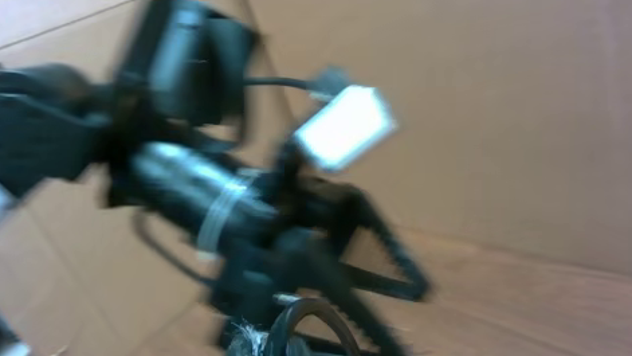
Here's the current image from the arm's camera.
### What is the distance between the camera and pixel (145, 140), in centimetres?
Approximately 24.4 cm.

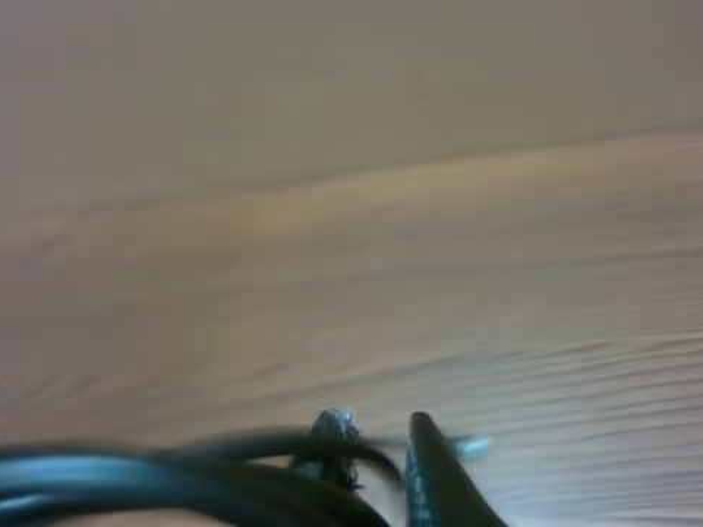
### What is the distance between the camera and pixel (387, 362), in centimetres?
Approximately 39.4 cm.

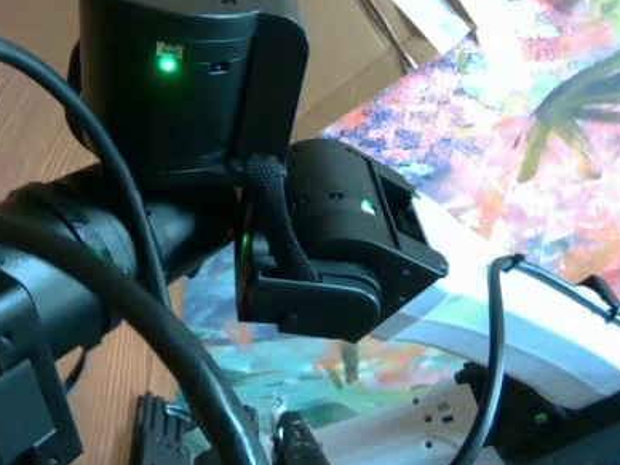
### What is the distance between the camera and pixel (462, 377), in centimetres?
Approximately 39.2 cm.

